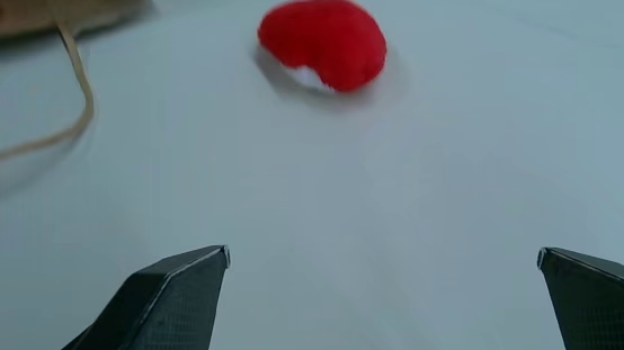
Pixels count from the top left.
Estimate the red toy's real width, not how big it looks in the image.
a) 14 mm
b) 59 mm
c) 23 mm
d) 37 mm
b
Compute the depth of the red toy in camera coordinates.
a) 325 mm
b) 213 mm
b
